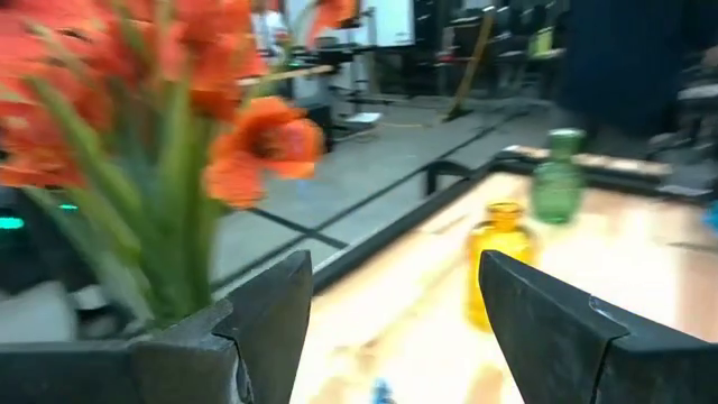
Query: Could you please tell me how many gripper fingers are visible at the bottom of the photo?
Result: Two fingers
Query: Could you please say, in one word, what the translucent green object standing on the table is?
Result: Bottle
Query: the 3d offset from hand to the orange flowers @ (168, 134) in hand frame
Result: Left: 8.8 centimetres, up: 3.3 centimetres, forward: 4.9 centimetres
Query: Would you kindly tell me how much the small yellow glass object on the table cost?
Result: I'm sorry, but I can't tell its price from the photo.
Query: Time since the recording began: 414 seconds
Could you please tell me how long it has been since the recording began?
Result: It has been 414 seconds since the recording began.
